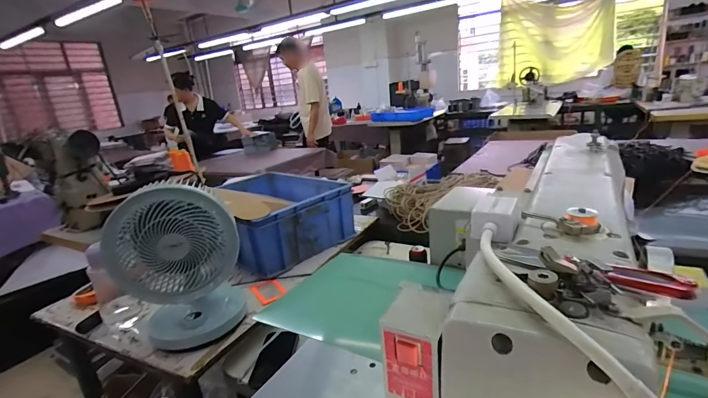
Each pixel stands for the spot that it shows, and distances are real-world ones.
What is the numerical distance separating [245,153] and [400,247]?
6.421ft

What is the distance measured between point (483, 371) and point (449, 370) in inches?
0.92

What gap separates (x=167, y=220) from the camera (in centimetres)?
65.6

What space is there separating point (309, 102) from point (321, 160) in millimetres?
529

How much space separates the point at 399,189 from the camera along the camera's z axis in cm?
126.6

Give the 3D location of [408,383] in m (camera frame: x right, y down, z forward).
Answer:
(0.039, 0.131, 0.262)

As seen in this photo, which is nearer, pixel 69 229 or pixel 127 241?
pixel 127 241

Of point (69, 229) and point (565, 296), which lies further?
point (69, 229)

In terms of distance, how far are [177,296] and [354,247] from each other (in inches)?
22.21

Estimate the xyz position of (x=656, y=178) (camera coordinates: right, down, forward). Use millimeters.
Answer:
(1022, -70, 1245)

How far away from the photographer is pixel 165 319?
720 millimetres

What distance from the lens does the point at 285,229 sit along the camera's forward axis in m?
0.922

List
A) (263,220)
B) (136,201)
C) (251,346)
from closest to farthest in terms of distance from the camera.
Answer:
(136,201) → (251,346) → (263,220)

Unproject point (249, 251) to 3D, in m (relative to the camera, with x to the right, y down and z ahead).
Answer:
(-0.262, 0.132, 0.927)

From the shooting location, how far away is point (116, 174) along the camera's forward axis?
212.7 centimetres

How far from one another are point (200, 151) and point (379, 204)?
182.6 centimetres

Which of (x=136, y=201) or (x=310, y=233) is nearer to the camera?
(x=136, y=201)

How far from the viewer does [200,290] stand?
2.354 ft

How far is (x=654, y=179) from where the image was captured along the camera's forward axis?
49.09 inches

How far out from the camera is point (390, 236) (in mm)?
1195

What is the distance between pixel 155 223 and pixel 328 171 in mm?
2204

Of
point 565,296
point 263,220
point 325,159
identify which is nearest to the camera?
point 565,296

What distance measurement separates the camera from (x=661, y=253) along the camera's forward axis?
0.359 m
